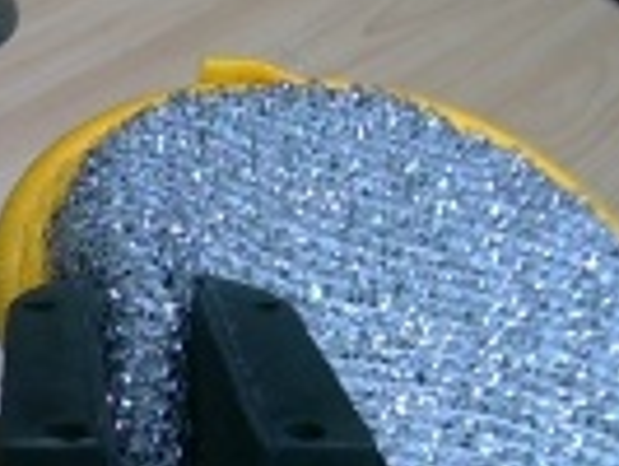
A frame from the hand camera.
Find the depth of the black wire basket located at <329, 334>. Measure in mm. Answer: Not in the image
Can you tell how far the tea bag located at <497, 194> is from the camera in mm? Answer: No tea bag visible
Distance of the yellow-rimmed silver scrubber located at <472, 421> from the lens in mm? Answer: 118 mm
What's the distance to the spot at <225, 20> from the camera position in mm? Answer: 364 mm
